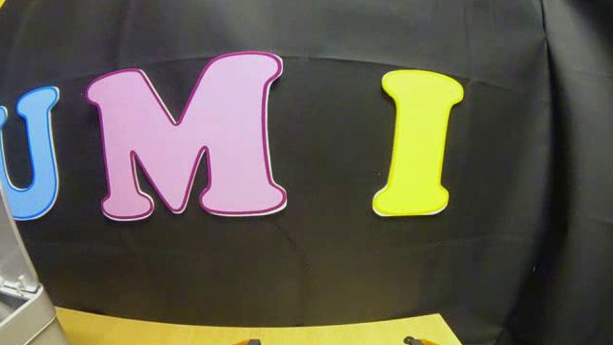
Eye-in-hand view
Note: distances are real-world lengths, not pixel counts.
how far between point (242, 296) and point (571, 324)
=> approximately 76.5cm
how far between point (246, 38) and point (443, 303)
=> approximately 76.1cm
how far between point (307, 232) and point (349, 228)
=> approximately 7.9cm
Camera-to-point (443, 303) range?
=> approximately 62.0cm
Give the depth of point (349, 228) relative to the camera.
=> approximately 55.5cm
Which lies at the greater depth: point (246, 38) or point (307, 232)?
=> point (307, 232)
